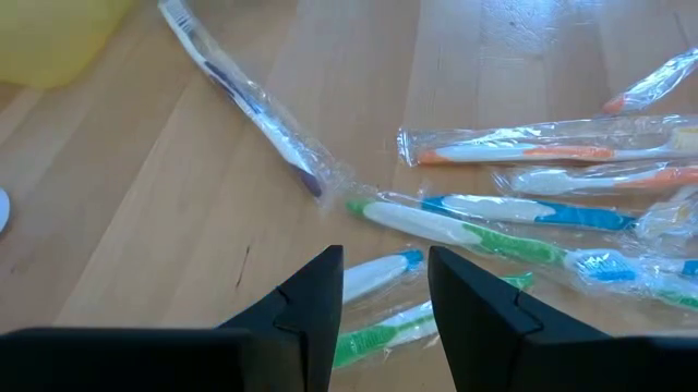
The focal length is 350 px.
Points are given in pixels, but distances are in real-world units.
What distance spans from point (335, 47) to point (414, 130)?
3.47 inches

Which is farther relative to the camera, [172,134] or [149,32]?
[149,32]

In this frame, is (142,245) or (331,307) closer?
(331,307)

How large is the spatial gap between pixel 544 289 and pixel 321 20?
23.2 cm

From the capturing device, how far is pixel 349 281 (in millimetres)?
165

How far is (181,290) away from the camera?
0.546ft

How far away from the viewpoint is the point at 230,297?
167 mm

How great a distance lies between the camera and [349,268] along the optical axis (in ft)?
0.577

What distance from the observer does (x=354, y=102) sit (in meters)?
0.227

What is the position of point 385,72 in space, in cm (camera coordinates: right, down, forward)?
(2.3, -8.7, 24.1)

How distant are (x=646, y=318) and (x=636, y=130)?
121 mm

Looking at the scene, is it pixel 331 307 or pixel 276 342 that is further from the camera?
pixel 331 307

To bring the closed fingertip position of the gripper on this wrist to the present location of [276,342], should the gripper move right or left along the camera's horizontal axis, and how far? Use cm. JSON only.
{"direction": "left", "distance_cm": 2.0}

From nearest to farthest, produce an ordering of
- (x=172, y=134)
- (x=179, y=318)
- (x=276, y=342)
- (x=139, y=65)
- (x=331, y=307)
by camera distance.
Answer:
(x=276, y=342)
(x=331, y=307)
(x=179, y=318)
(x=172, y=134)
(x=139, y=65)

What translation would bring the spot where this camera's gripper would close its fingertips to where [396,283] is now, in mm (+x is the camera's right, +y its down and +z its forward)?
(11, 22, 62)

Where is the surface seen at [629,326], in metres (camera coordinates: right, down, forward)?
(0.132, 0.060, 0.166)

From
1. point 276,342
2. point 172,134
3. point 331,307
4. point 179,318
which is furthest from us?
point 172,134

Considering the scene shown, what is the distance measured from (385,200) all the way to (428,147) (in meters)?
0.047

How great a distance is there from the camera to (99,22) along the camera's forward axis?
0.748 feet

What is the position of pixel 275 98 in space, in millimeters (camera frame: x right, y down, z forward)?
(-49, -64, 224)

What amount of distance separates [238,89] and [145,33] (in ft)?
0.307

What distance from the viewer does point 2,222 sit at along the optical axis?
173 millimetres

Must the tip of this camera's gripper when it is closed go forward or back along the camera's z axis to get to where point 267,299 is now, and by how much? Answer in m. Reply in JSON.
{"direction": "back", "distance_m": 0.040}

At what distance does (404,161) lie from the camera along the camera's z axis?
0.680 feet

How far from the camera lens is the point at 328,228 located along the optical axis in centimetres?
18.6

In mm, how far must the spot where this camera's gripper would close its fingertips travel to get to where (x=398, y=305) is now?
68

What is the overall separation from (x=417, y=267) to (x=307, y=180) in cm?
7.4
